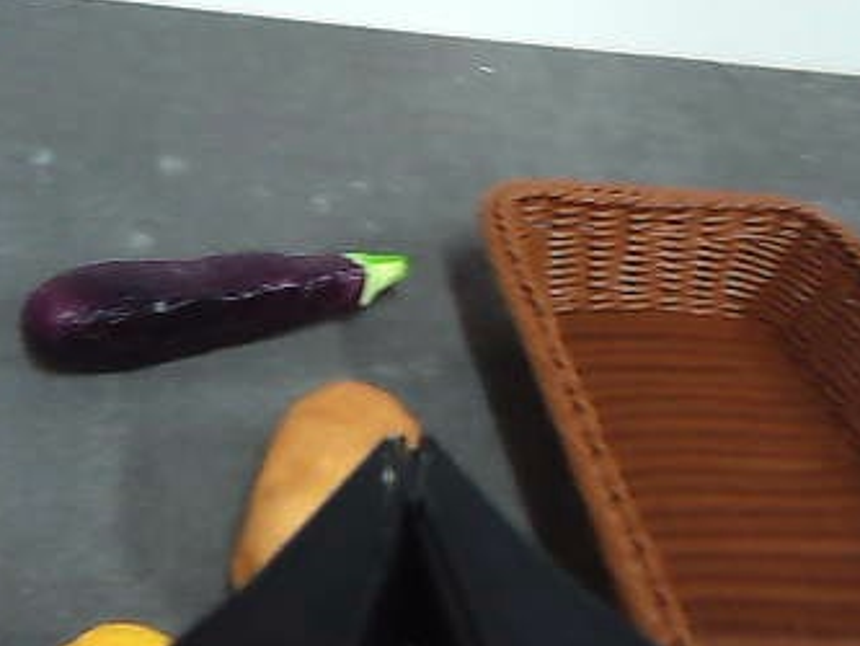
**What's the span of the purple eggplant along its longest direction? Round it.**
about 16 cm

**check: width of the purple eggplant < 2 cm? Reply YES or NO.**
NO

**i need the depth for the purple eggplant
Round it.**
about 46 cm

